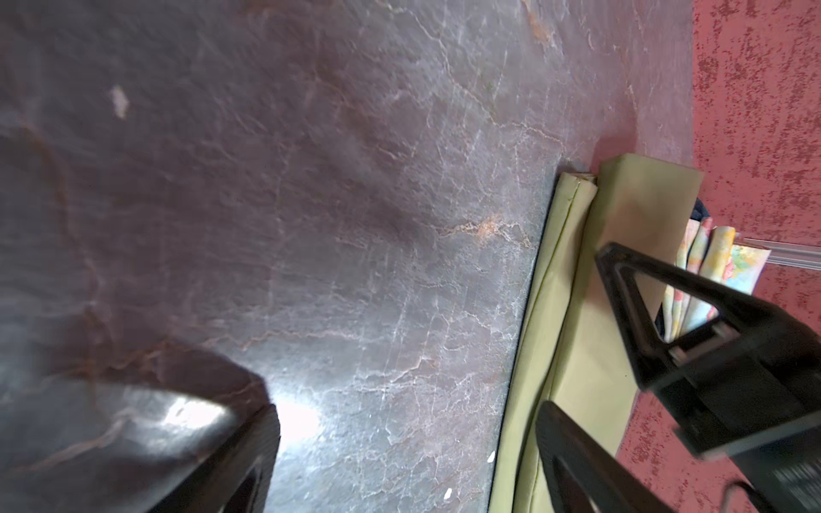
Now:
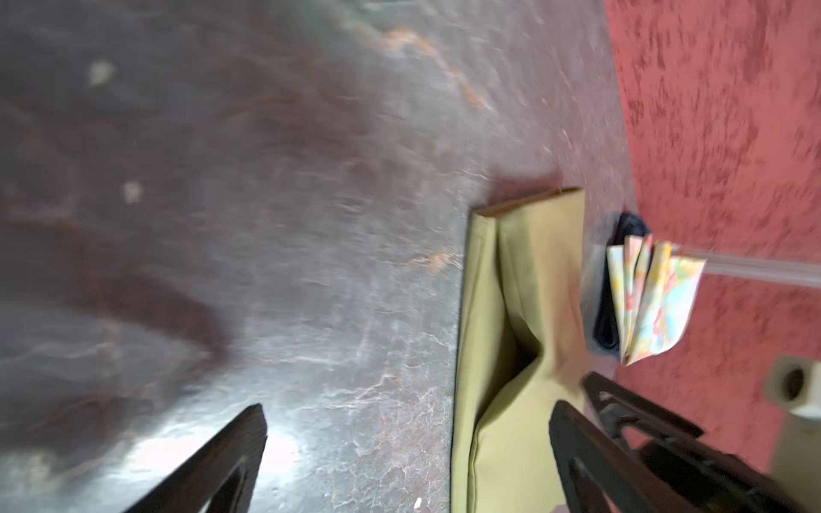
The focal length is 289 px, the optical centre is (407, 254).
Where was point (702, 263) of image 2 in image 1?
[766, 252]
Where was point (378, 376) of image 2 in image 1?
[415, 358]
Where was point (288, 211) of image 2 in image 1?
[319, 151]
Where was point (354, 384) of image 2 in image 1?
[389, 366]
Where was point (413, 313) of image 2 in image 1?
[455, 288]
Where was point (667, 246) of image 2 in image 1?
[730, 232]
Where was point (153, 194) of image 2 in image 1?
[148, 109]
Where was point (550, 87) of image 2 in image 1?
[622, 31]
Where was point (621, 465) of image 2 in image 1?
on the gripper
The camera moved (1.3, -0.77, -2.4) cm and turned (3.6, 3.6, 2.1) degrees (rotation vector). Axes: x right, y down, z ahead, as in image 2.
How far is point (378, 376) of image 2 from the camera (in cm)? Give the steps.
Same point in image 1: (415, 358)
Lens distortion: small
Corrected for the turn = (415, 358) rotated by (-3.6, -3.6, -2.1) degrees = (401, 379)
Shift in x = 401 - 378 = 23 px
Pixels from centre = 401 - 407 = -6 px
Depth = (focal length * move right - pixels from centre * move ahead) / shift = (289 * 1.3 - (-6) * (-2.4)) / 23 = (375.7 - 14.4) / 23 = 361.3 / 23 = 15.7 cm
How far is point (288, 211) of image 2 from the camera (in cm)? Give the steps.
Same point in image 1: (319, 151)
Lens distortion: small
Corrected for the turn = (319, 151) rotated by (-3.6, -3.6, -2.1) degrees = (297, 173)
Shift in y = 173 - 211 = -38 px
Pixels from centre = 173 - 254 = -81 px
Depth = (focal length * move down - pixels from centre * move ahead) / shift = (289 * (-0.77) - (-81) * (-2.4)) / (-38) = (-222.53 - 194.4) / (-38) = -416.93 / (-38) = 11.0 cm
